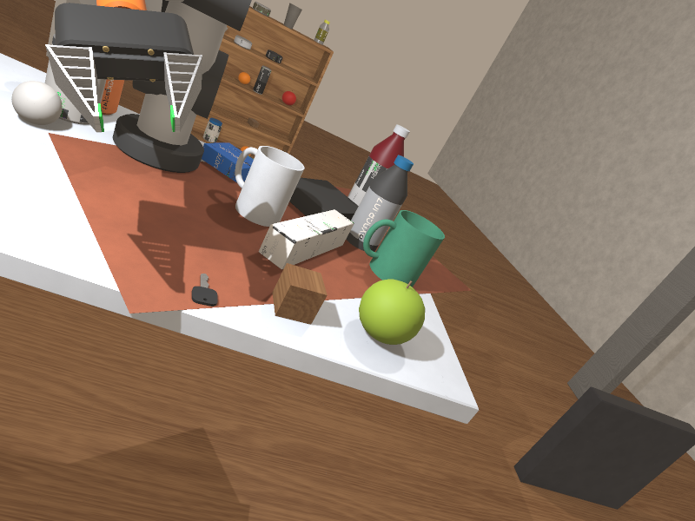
how far is it the spot at pixel (x=179, y=166) to the spot at pixel (x=165, y=161)
A) 4 cm
B) 2 cm
B
What's the range from the camera to the box at (x=226, y=159)?
A) 46 cm
B) 77 cm
B
What's the camera depth reading for the spot at pixel (x=71, y=277)?
A) 42 cm
B) 9 cm
C) 19 cm
A
Please give distance of the mug at (x=403, y=247) from the box at (x=226, y=159).
A) 34 cm
B) 16 cm
A
What's the distance to the mug at (x=403, y=247) from the camera position?
A) 36 cm
B) 69 cm
B
What's the distance between the spot at pixel (x=487, y=494) and the spot at pixel (x=523, y=395)?
A) 50 cm
B) 77 cm
B
